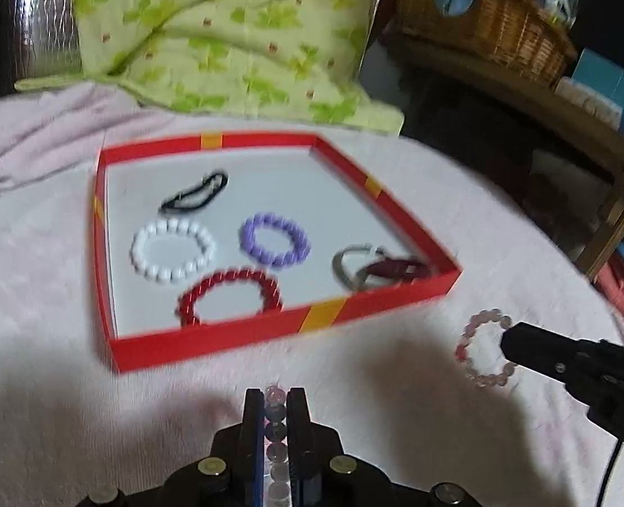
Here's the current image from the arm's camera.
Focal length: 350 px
What's the distance to the spot at pixel [38, 369] from the camera position?
(1) 14.6 centimetres
(2) 31.7 centimetres
(1) 14.6 centimetres
What's the distance to the spot at pixel [507, 85] from the camera position?
(1) 57.6 centimetres
(2) 36.4 centimetres
(1) 57.6 centimetres
What's the distance to the spot at pixel [290, 158] from the camera position?
(1) 41.4 centimetres
(2) 12.9 centimetres
(3) 74.1 centimetres
(4) 23.1 centimetres
(1) 41.4 centimetres
What's the distance to the spot at pixel [85, 428] from the camera position?
(1) 13.2 centimetres
(2) 19.5 centimetres
(1) 13.2 centimetres
What's the distance to the spot at pixel [136, 103] from the camera position?
(1) 74.9 centimetres
(2) 168.3 centimetres
(3) 112.3 centimetres
(4) 50.0 centimetres
(4) 50.0 centimetres
What's the distance to the spot at pixel [322, 242] from the camera position?
(1) 29.1 centimetres
(2) 18.4 centimetres
(3) 46.2 centimetres
(1) 29.1 centimetres
Measure how far the spot at pixel [322, 242] and the spot at pixel [520, 259] are from each other.
(1) 49.3 centimetres
(2) 30.4 centimetres
(2) 30.4 centimetres
distance camera the spot at pixel [520, 259]
(1) 41.4 centimetres
(2) 26.6 centimetres
(1) 41.4 centimetres
